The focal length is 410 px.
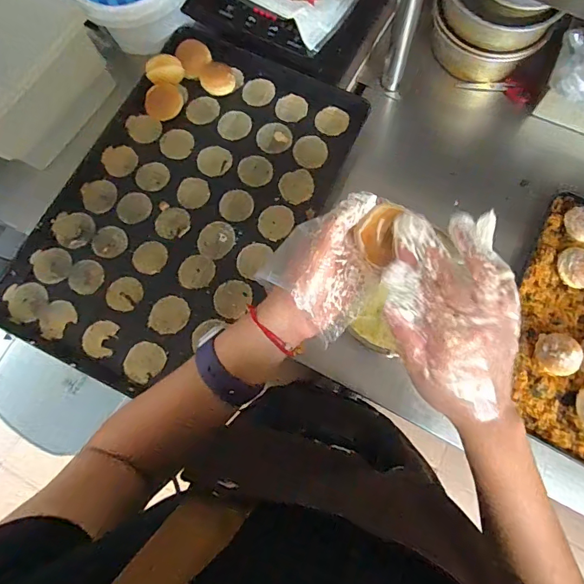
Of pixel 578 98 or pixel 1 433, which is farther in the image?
pixel 1 433

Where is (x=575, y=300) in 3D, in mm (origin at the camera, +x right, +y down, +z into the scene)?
(447, 12, 613)

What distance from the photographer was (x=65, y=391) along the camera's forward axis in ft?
3.365

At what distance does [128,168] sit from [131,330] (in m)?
0.280

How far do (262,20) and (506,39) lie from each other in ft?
1.436

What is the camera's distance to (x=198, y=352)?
1.266 feet

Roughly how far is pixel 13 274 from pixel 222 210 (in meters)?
0.336

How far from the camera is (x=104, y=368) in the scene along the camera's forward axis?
679mm

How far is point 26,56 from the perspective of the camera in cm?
63.5

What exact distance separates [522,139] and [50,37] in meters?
0.885

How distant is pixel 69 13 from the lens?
605 millimetres

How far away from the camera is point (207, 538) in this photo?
0.231 meters

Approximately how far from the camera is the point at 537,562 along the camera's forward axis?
1.074 feet

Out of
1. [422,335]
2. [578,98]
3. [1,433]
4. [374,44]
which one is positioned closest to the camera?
[422,335]

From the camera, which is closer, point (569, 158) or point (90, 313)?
point (90, 313)

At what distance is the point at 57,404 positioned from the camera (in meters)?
1.022

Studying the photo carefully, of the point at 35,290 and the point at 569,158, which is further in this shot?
the point at 569,158

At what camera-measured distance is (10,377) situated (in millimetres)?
1029

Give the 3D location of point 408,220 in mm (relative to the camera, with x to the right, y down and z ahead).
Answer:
(101, -64, 343)

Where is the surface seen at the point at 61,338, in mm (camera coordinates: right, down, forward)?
(-351, 64, 696)

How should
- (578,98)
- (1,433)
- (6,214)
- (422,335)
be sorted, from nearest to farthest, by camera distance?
(422,335)
(578,98)
(6,214)
(1,433)

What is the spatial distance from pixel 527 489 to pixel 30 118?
792 mm

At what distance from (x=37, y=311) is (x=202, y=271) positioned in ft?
0.853
